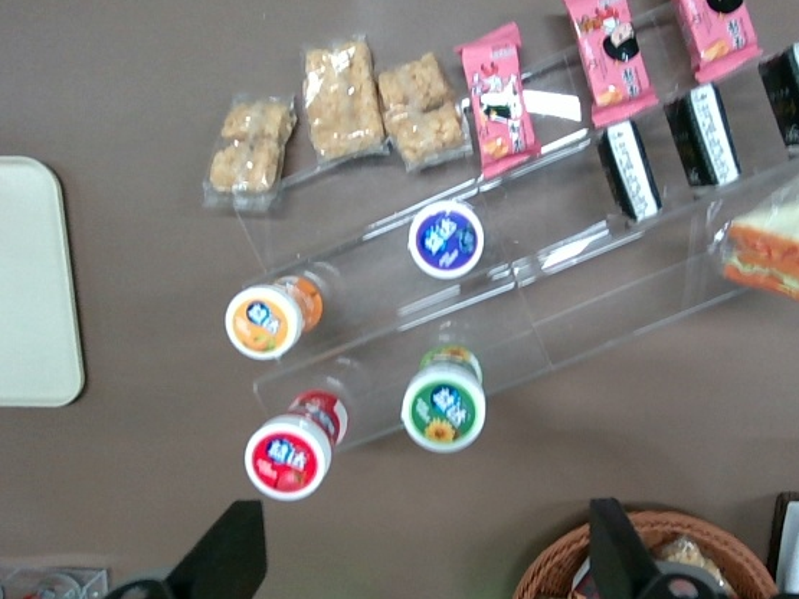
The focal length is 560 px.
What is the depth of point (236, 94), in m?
0.555
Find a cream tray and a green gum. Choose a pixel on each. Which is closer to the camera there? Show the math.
Cream tray: pixel (29, 287), depth ≈ 59.3 cm
Green gum: pixel (444, 405), depth ≈ 36.3 cm
Compare the depths: 36.3 < 59.3
Answer: green gum
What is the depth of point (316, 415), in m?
0.403
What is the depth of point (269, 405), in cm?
61.1
